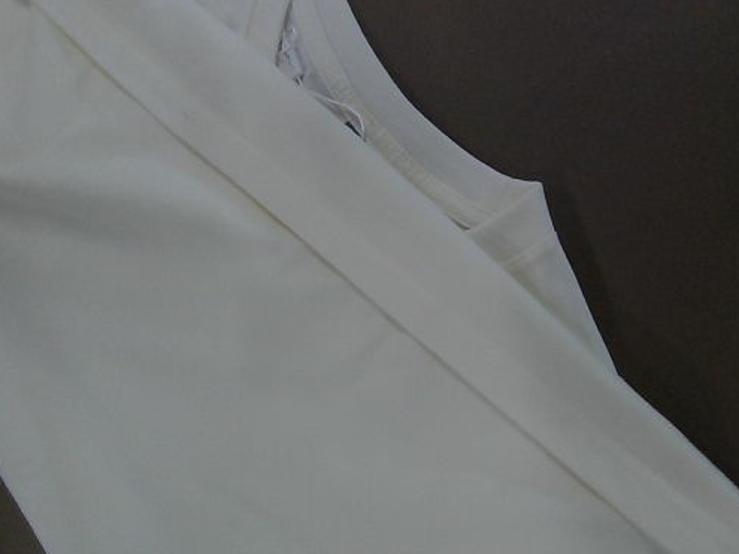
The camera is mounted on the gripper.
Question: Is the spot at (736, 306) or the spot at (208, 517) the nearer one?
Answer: The spot at (736, 306)

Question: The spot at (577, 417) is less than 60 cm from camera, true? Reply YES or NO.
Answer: YES

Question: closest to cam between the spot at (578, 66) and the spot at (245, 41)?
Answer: The spot at (578, 66)

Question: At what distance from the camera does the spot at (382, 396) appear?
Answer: About 31.6 cm

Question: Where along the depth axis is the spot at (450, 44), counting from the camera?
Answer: About 31.4 cm

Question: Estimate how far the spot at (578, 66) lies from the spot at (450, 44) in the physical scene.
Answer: About 6.0 cm

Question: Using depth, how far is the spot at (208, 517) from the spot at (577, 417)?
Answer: About 18.6 cm

